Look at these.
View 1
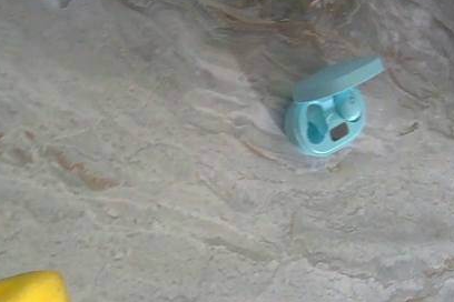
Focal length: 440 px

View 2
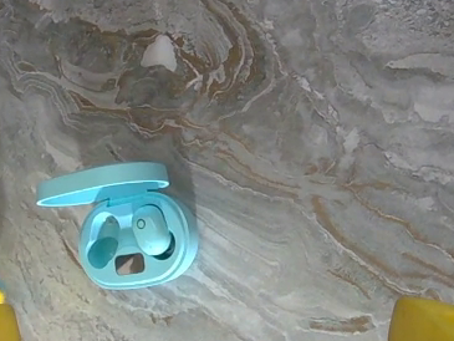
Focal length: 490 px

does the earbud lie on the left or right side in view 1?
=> right
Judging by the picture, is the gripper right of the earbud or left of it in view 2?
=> right
